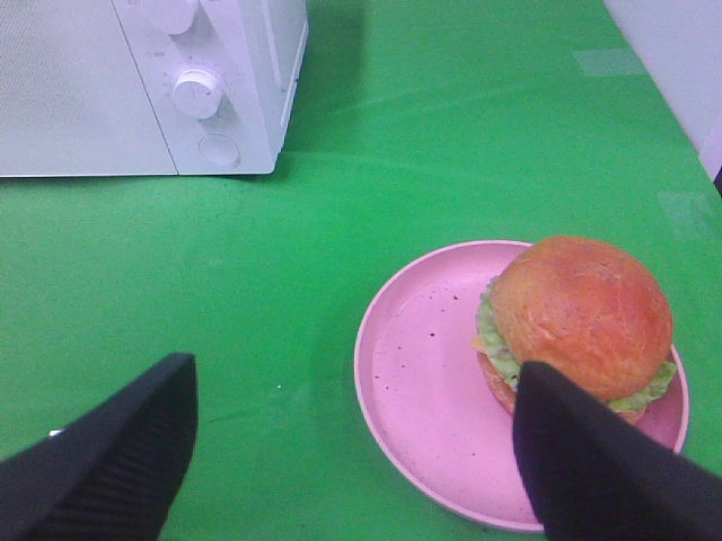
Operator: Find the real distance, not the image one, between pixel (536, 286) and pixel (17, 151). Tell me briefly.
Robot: 47.7 cm
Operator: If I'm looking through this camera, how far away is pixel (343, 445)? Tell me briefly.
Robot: Maybe 36.5 cm.
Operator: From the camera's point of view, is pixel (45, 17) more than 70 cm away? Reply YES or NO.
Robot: NO.
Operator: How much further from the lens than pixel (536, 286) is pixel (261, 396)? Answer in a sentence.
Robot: I'd say 7.7 cm.
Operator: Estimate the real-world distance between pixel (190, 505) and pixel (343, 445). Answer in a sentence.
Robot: I get 9.9 cm.
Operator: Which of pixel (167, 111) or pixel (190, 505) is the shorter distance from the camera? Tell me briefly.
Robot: Should be pixel (190, 505).
